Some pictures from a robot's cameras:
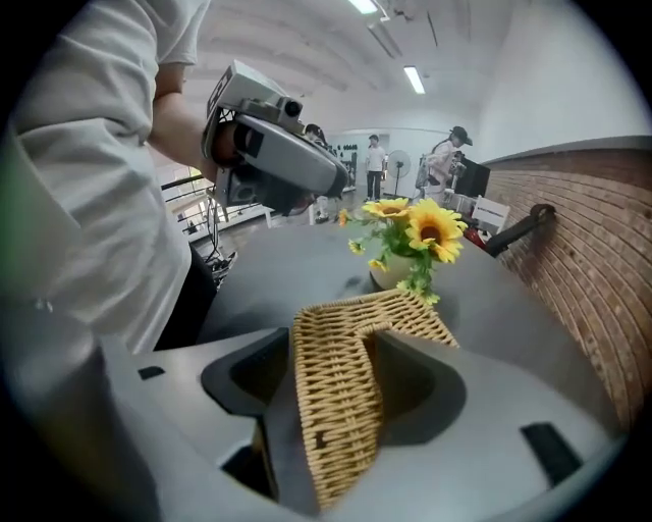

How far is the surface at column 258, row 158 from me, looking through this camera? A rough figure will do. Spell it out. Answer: Ninety-seven millimetres.
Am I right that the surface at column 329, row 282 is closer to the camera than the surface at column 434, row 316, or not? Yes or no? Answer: No.
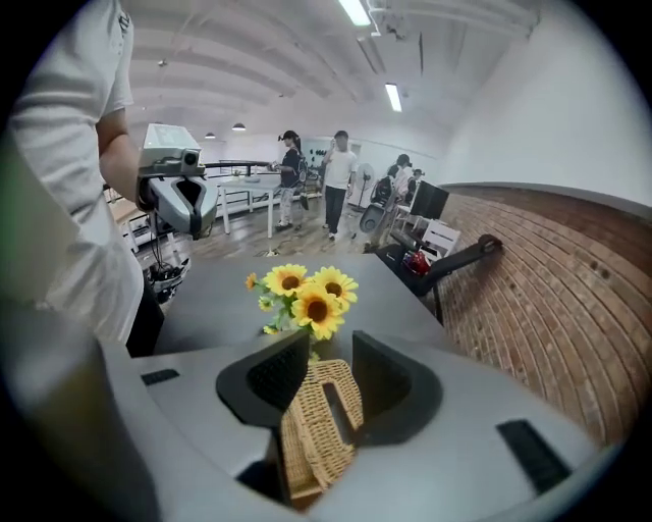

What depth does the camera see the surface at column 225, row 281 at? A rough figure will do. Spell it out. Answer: Four hundred thirty-seven millimetres.
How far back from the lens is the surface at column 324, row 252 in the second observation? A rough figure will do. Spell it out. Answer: Two thousand two hundred six millimetres.
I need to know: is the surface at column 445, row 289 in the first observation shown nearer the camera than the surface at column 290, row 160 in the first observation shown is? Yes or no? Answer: No.
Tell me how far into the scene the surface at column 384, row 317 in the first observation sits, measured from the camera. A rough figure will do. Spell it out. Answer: One hundred twenty-seven millimetres.
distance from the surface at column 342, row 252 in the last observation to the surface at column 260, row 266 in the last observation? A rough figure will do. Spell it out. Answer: One thousand eight hundred twenty-one millimetres.
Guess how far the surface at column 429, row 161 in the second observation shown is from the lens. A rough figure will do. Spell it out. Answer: Three thousand three hundred ninety-four millimetres.
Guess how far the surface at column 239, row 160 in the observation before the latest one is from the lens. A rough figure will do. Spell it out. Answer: One hundred thirty-one millimetres.
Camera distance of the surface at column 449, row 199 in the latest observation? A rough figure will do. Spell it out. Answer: Two thousand four hundred fifty-one millimetres.
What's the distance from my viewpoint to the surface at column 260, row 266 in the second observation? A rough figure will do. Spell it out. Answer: Five hundred thirty-six millimetres.
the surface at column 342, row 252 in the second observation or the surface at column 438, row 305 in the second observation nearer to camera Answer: The surface at column 438, row 305 in the second observation.
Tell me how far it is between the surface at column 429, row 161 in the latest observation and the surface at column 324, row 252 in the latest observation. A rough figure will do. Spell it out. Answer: Three thousand nine hundred ninety-six millimetres.
